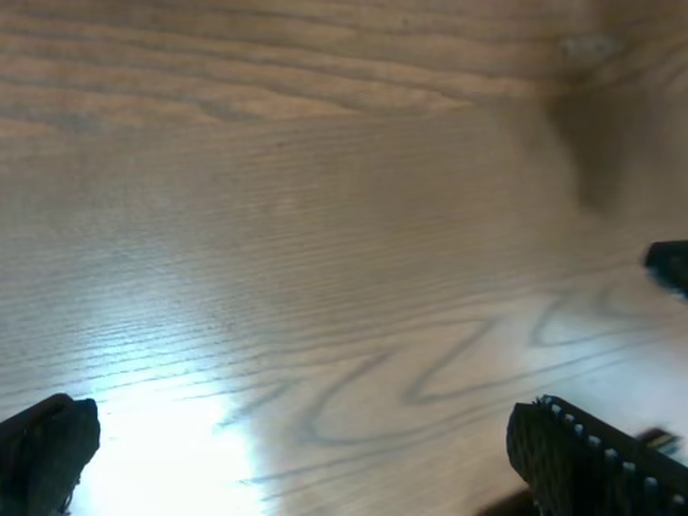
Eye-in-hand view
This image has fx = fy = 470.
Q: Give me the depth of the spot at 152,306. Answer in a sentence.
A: I'd say 27.4 cm.
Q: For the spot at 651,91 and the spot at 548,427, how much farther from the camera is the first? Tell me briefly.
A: Around 38.6 cm deeper.
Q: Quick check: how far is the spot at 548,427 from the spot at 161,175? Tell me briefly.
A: Close to 24.3 cm.
